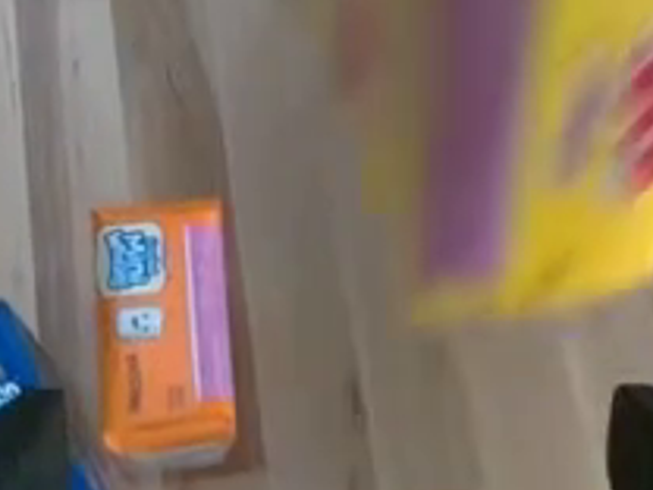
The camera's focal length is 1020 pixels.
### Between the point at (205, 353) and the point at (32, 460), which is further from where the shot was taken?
the point at (205, 353)

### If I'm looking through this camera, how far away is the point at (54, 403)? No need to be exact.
10 cm

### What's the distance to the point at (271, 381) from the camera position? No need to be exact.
43 cm

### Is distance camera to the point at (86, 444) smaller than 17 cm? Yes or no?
no

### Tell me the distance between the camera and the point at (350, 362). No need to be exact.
43 cm

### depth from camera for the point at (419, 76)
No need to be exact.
16 cm

